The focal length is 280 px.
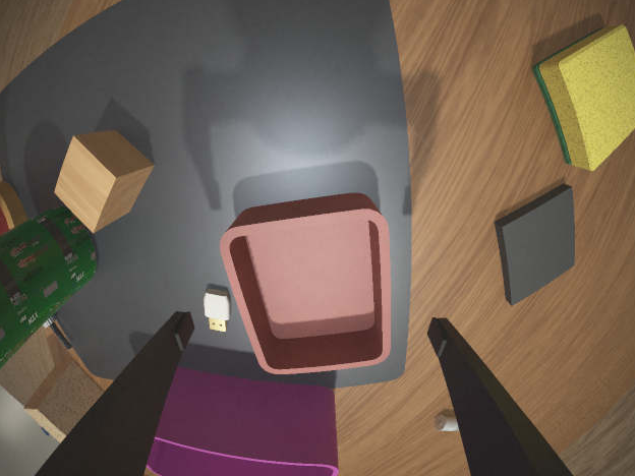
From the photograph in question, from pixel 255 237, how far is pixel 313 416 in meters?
0.141

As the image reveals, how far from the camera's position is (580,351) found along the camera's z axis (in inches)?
8.76

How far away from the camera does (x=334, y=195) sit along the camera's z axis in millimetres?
152

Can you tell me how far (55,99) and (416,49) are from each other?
0.787 feet

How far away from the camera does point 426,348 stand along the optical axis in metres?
0.199

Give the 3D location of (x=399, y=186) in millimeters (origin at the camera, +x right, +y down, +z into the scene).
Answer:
(46, -29, 152)

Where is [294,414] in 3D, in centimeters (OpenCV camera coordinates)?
(-1.7, 13.3, 18.4)

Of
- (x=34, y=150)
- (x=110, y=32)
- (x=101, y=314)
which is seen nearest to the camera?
(x=110, y=32)

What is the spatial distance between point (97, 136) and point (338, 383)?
0.245 metres

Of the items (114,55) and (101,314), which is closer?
(114,55)

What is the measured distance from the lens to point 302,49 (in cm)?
12.3

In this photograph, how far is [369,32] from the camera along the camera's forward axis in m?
0.119

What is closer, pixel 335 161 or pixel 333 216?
pixel 333 216

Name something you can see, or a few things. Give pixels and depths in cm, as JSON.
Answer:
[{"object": "sponge", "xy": [585, 100], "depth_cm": 10.0}, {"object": "can", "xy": [36, 277], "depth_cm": 10.4}, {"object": "bin", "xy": [245, 432], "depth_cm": 16.3}, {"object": "tray", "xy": [312, 282], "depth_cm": 17.1}, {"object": "cube", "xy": [102, 177], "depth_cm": 10.9}, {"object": "USB stick", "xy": [217, 308], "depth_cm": 17.4}]

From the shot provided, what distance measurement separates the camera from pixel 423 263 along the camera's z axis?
171mm

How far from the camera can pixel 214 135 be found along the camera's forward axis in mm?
140

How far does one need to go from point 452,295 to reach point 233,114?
18.1 centimetres

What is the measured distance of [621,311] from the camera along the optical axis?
204 mm
